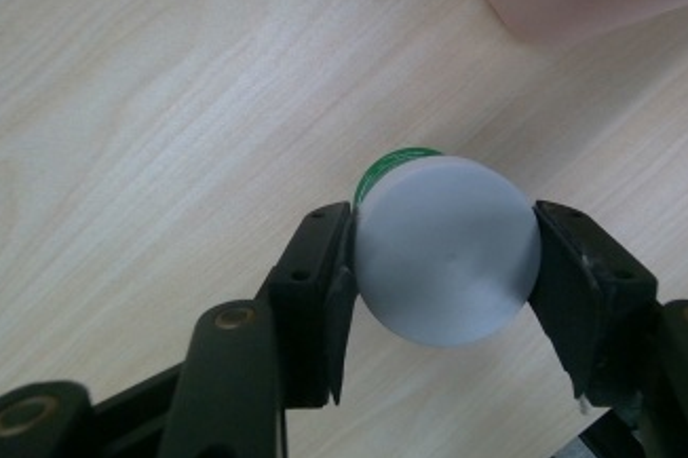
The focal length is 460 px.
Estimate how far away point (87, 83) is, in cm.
16.7
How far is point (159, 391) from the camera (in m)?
0.06
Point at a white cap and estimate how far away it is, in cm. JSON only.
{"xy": [448, 250], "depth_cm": 9.3}
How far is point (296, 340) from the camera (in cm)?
7.5
